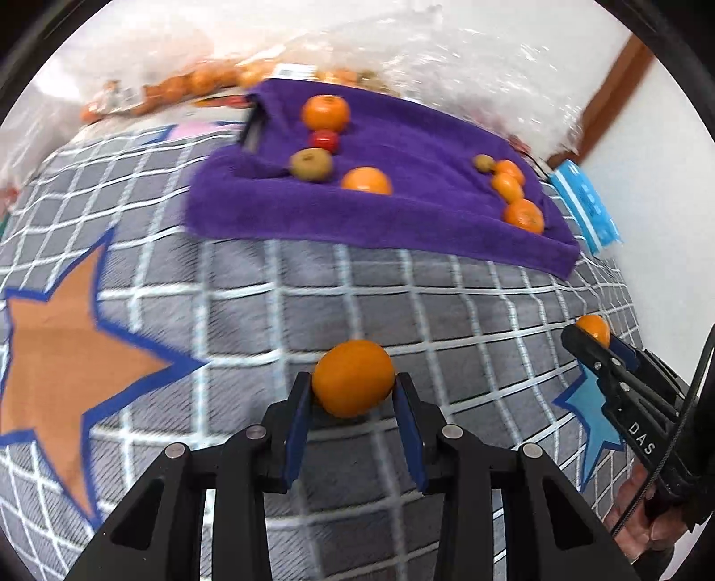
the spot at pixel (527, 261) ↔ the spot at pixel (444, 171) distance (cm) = 12.0
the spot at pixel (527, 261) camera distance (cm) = 21.0
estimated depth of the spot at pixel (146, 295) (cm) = 11.8
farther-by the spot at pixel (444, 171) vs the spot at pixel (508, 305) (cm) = 5.1
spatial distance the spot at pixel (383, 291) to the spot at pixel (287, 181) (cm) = 8.5
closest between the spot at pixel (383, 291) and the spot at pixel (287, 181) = spot at pixel (287, 181)
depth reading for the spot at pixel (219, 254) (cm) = 14.4
